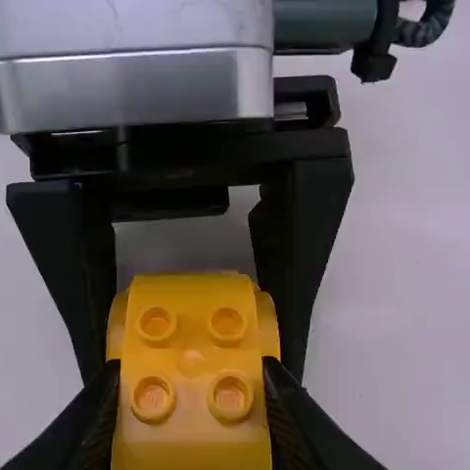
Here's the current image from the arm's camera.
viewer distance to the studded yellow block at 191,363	92 millimetres.
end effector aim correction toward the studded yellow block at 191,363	1 millimetre left / 6 millimetres up.
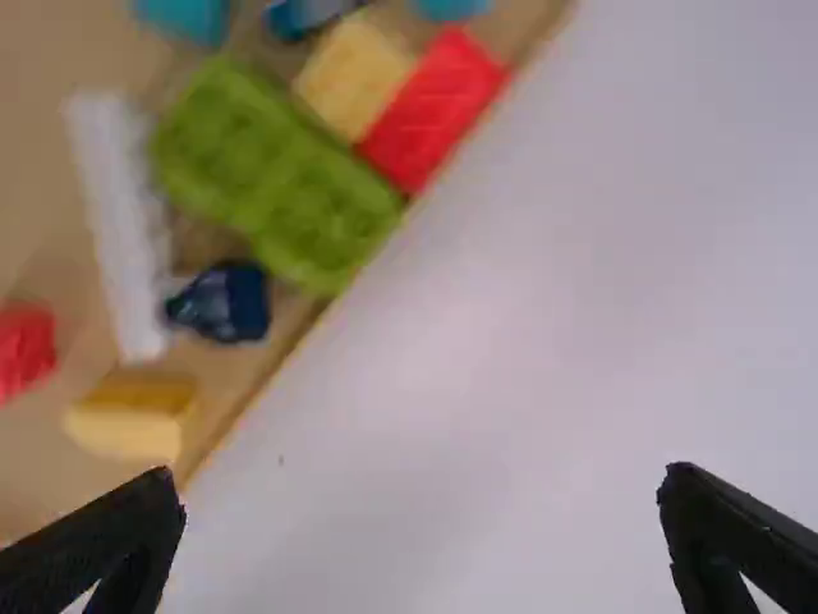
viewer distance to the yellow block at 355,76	198 millimetres.
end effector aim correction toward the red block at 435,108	6 millimetres right / 57 millimetres up.
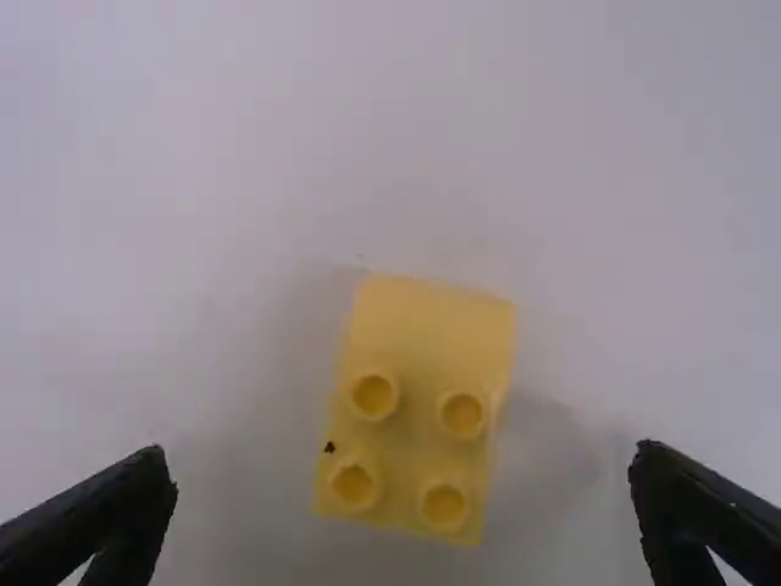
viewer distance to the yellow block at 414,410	90 millimetres.
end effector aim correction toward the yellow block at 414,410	2 millimetres right / 14 millimetres up.
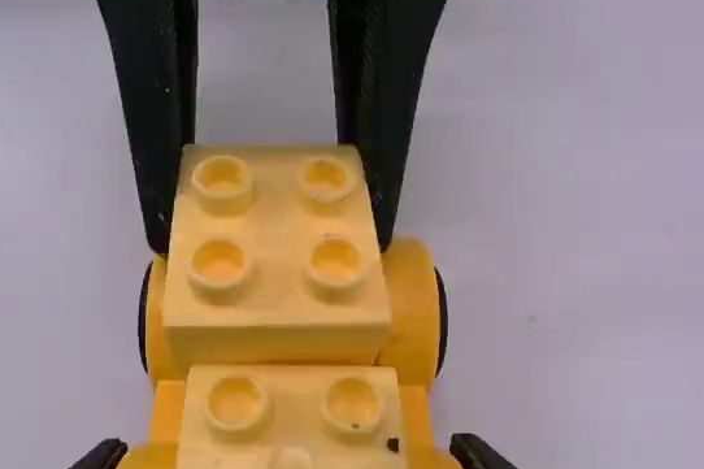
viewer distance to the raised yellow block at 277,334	75 millimetres.
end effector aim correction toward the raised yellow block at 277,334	3 millimetres left / 33 millimetres up.
